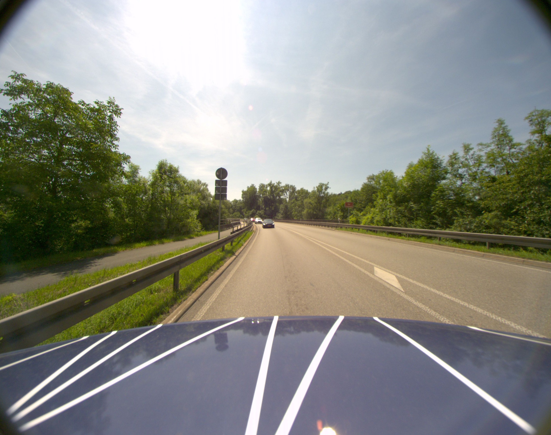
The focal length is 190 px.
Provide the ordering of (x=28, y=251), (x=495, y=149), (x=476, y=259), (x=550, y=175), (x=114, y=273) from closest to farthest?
1. (x=114, y=273)
2. (x=476, y=259)
3. (x=28, y=251)
4. (x=550, y=175)
5. (x=495, y=149)

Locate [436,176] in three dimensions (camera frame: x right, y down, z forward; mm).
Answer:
(10563, -2860, 12782)

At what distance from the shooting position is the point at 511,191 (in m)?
8.93

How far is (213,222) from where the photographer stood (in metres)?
49.5

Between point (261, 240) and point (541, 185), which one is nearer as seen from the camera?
point (541, 185)

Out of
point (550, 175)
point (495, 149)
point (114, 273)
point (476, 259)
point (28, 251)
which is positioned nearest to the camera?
point (114, 273)

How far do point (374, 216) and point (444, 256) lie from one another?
42.6 ft

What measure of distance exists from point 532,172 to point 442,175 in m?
4.84

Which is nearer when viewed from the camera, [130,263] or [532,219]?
[130,263]

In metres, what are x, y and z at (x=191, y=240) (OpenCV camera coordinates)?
(-5.94, 1.42, 13.47)

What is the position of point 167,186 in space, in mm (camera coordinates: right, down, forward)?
(-7859, -2370, 13935)

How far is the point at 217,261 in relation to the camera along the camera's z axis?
656 cm

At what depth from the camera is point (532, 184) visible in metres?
7.91

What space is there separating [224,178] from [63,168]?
601 cm

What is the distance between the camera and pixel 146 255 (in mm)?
8447

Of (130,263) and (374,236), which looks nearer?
(130,263)

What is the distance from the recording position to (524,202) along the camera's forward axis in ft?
27.1

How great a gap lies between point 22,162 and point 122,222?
4.56 m

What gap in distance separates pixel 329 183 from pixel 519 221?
135 ft

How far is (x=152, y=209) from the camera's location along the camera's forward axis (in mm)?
12559

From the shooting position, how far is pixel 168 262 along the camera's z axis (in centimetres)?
696

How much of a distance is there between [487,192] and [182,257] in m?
14.6

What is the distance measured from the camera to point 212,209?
51.6 meters
